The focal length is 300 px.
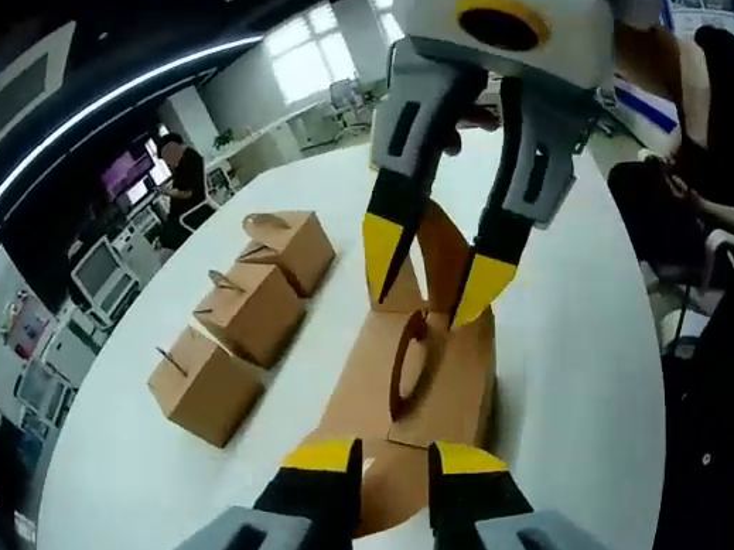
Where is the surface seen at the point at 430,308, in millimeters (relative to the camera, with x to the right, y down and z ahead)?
(45, 24, 207)

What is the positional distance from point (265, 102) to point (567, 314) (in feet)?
19.392

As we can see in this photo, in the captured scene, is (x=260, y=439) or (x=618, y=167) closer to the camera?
(x=260, y=439)

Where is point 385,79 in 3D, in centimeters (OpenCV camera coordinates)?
(22.3, -303.2, 389.6)

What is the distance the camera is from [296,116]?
13.339 ft

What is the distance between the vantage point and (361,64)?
3.816m

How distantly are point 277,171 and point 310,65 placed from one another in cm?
431.2

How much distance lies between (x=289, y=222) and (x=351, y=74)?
4793mm

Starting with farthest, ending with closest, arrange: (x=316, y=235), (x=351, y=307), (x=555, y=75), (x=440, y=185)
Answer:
(x=440, y=185) > (x=316, y=235) > (x=351, y=307) > (x=555, y=75)

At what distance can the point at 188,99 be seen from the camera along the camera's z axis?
4439mm

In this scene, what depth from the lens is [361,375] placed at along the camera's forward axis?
0.631 feet

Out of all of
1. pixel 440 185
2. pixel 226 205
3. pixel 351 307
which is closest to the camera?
pixel 351 307

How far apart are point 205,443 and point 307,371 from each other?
0.165 meters

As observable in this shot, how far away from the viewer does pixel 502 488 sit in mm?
60

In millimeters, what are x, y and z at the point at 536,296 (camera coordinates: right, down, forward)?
(179, 19, 280)

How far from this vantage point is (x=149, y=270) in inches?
87.31

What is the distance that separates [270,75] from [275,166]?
2130 mm

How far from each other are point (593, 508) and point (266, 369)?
36.5cm

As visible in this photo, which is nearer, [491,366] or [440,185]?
[491,366]

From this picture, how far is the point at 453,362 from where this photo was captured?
0.171 meters

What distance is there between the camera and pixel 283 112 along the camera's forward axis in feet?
15.535

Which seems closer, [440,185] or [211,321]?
[211,321]

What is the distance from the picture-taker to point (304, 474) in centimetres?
7.3
